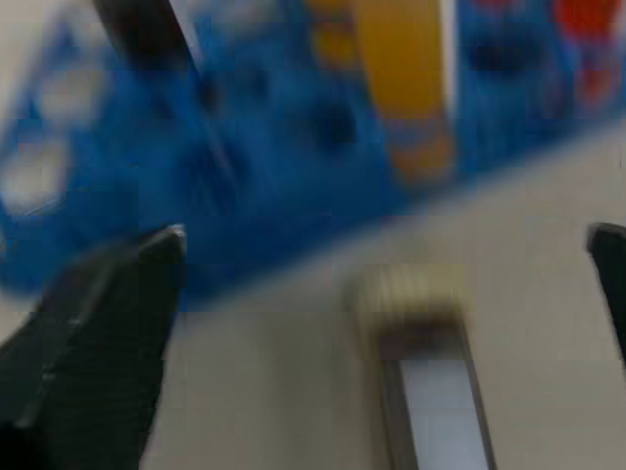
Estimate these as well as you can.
[INFO] Distance (the spot at (412, 288), the tube at (445, 434)): 44 millimetres
[INFO] real distance the spot at (56, 149) to the spot at (436, 419): 157 millimetres
[INFO] range to the tube at (445, 434): 158 millimetres
[INFO] nearest pick (the spot at (128, 363), the spot at (56, 149)): The spot at (128, 363)
[INFO] farther target (the spot at (47, 207), the spot at (436, 419)): The spot at (47, 207)
[INFO] estimated depth of the spot at (95, 277): 75 millimetres
[INFO] 3D dist the spot at (47, 207) to the spot at (128, 363): 135 millimetres
